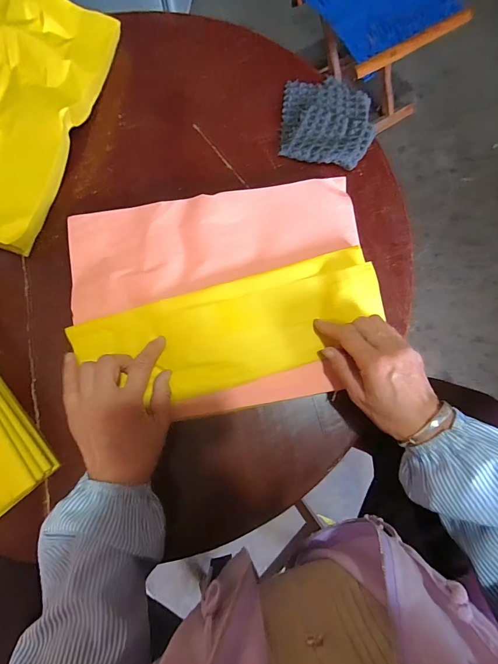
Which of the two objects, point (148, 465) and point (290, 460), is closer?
point (148, 465)

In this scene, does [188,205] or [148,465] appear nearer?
[148,465]

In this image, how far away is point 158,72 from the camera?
494mm

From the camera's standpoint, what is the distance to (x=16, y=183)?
16.43 inches

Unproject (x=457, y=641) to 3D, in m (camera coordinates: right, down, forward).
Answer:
(0.124, 0.184, 0.199)

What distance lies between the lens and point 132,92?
0.484 metres

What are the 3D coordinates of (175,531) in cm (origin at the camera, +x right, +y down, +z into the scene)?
(-9.2, 25.0, 42.0)

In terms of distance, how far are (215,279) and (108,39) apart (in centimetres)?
37.3

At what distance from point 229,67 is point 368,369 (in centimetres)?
48.4

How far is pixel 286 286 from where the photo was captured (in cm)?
39.6

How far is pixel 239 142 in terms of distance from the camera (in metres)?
0.470

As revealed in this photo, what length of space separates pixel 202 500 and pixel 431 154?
1357mm

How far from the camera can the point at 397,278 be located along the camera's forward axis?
1.442 ft

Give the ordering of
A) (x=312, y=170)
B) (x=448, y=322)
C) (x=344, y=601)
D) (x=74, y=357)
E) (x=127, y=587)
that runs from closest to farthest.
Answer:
(x=344, y=601) < (x=127, y=587) < (x=74, y=357) < (x=312, y=170) < (x=448, y=322)

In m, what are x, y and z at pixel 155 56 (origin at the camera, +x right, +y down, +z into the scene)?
(-0.140, -0.410, 0.500)

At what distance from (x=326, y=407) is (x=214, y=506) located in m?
0.186

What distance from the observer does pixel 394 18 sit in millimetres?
800

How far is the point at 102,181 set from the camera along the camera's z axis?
462 millimetres

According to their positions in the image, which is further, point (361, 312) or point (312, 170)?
point (312, 170)

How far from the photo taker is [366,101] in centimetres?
47.4

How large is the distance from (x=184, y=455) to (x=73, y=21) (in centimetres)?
60.1

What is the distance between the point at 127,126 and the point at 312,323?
1.241 feet

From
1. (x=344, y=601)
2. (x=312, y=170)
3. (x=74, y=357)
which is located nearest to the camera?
(x=344, y=601)
